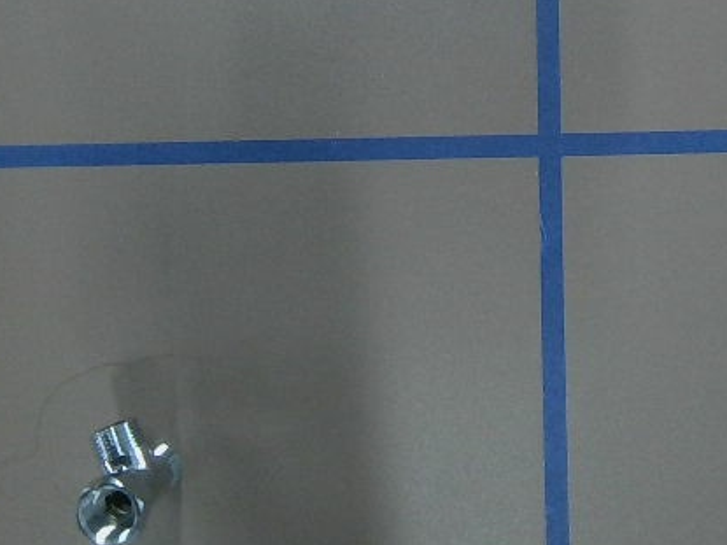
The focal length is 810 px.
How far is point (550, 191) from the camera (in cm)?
35.6
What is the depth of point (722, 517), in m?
0.35
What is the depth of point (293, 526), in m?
0.36
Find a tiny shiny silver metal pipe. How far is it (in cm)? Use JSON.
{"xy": [142, 470], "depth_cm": 32.4}
